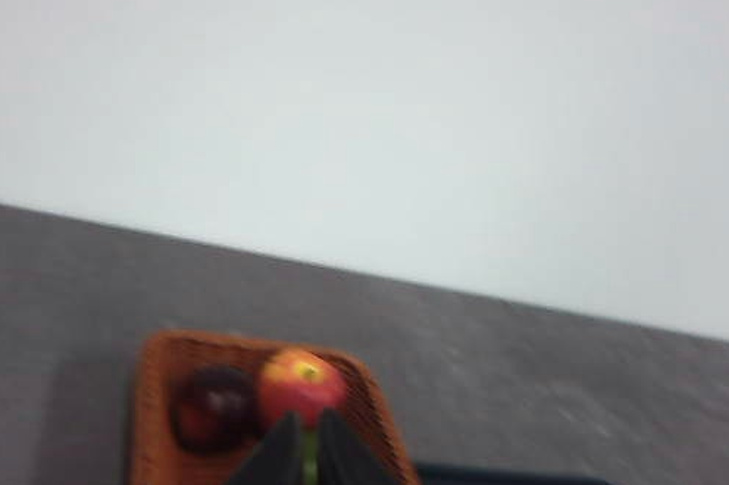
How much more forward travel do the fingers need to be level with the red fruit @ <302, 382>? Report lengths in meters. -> 0.335 m
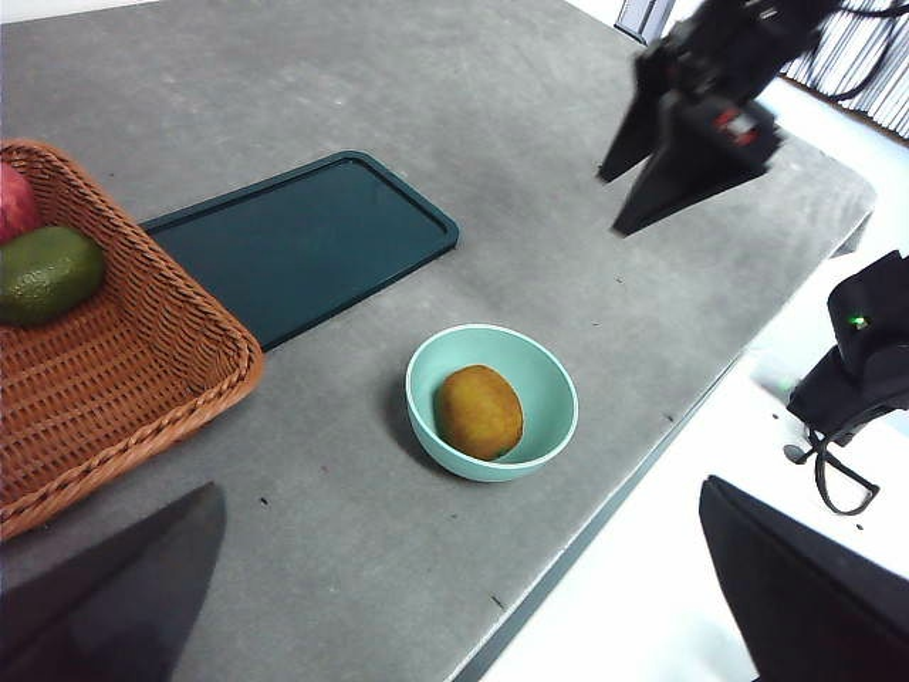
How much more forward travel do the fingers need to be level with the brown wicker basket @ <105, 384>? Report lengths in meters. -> 0.285 m
